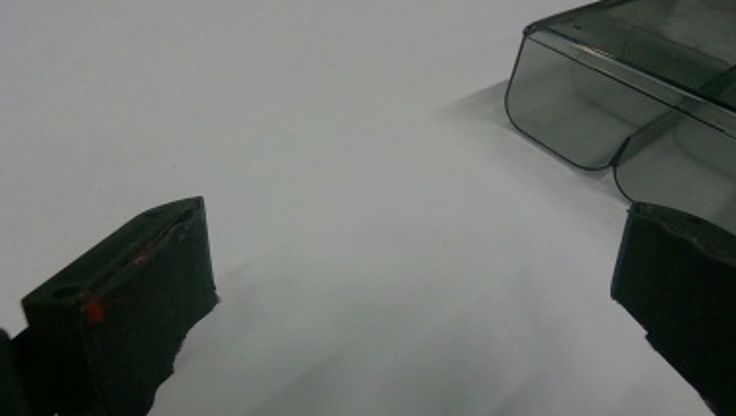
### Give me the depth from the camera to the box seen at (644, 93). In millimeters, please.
It's 160 mm away.

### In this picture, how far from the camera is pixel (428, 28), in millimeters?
That's 297 mm.

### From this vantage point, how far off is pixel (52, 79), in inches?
Depth: 8.6 in.

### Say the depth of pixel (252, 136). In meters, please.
Close to 0.197 m.

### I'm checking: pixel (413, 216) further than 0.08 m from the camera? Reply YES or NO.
YES.

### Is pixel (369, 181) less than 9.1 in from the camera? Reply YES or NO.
YES.

